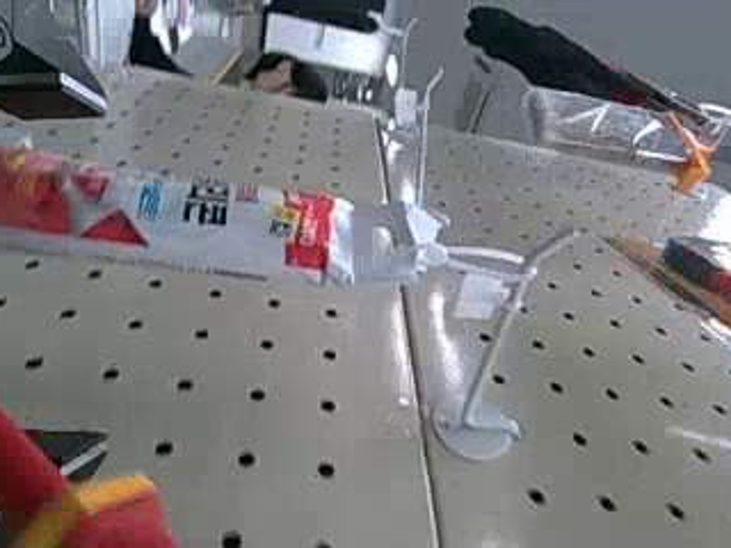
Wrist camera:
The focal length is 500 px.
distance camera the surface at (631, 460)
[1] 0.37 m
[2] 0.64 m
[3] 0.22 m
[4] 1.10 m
3
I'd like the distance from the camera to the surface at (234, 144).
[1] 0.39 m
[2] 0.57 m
1
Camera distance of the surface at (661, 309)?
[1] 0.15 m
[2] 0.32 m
2
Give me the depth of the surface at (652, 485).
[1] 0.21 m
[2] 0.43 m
1
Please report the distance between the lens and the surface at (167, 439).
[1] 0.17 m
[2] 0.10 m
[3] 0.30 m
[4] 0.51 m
1
